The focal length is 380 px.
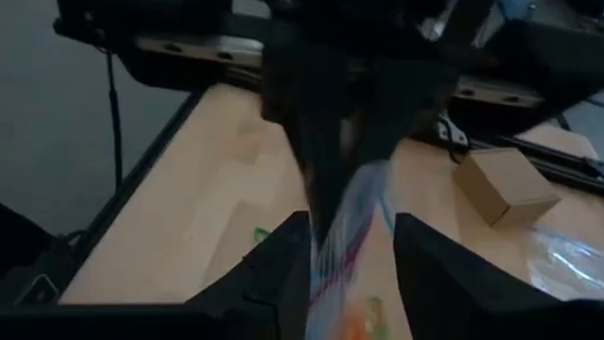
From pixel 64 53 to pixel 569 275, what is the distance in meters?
1.955

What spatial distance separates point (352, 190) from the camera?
0.125m

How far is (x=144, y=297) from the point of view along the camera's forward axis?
0.376 m

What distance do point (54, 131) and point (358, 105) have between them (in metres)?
1.535

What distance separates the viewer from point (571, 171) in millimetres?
648

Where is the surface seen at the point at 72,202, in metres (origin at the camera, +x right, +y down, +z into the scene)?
(-0.720, 0.103, 1.191)

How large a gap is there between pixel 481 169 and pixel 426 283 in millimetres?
520

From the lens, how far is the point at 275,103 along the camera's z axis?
143mm

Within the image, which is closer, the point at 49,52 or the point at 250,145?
the point at 250,145

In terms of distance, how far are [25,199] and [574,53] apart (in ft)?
4.626

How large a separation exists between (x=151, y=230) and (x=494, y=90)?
38.5 centimetres

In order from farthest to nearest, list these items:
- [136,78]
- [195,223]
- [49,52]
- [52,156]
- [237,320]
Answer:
[49,52]
[52,156]
[195,223]
[136,78]
[237,320]

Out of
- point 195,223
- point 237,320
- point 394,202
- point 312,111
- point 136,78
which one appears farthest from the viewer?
point 394,202

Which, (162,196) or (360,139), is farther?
(162,196)

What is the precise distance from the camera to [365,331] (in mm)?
393

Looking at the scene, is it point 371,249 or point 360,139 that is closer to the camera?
point 360,139

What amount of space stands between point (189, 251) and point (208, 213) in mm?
55

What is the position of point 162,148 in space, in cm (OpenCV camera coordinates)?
(-18.8, -2.9, 51.1)

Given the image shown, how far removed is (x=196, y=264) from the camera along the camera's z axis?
1.347 feet

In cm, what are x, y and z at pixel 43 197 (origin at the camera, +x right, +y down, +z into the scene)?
(-80.7, 8.4, 118.6)

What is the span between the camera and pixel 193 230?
43.7 cm

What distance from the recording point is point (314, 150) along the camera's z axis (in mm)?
129

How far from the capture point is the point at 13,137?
4.309 feet
